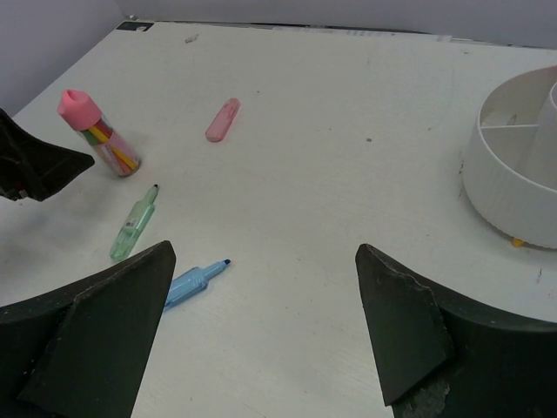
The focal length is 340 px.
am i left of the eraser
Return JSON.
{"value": false}

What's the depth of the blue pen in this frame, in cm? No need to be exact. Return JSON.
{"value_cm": 36}

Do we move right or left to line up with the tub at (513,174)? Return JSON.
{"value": "right"}

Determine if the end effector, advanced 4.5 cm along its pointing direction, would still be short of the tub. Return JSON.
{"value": true}

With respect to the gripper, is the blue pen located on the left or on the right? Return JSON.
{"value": "left"}

